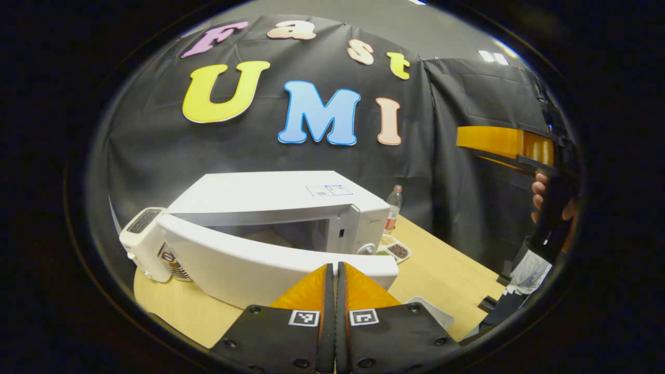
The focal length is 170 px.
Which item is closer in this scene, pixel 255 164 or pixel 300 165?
pixel 255 164

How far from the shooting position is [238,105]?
1.478ft

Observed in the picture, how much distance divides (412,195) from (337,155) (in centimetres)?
57.2

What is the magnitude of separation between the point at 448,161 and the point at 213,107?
4.016ft

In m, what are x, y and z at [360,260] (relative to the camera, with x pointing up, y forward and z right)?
(-0.075, 0.143, 0.027)

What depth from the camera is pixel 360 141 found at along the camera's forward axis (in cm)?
74.1

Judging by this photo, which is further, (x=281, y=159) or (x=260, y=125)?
(x=281, y=159)

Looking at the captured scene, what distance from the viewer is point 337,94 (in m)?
0.617

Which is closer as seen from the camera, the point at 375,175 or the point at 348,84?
the point at 348,84

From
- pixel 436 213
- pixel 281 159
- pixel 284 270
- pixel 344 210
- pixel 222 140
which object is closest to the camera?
pixel 284 270

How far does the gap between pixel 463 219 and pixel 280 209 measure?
3.442 ft

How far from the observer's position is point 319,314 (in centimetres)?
6.3

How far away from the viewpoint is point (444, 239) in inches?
35.00

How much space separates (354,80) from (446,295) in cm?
102.8

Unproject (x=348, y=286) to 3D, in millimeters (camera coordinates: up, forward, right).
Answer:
(-75, 96, 12)

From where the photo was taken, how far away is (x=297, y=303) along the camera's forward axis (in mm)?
77

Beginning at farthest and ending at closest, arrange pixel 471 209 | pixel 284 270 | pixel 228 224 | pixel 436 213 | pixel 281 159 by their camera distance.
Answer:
pixel 436 213 → pixel 471 209 → pixel 281 159 → pixel 228 224 → pixel 284 270

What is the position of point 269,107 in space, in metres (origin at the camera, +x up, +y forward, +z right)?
(0.357, 0.525, -0.235)

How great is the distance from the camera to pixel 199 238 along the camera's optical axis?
0.128 metres

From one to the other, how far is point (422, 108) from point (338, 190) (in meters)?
0.948

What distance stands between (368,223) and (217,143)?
576 millimetres

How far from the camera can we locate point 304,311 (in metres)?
0.064

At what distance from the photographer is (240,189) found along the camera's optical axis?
0.309 meters
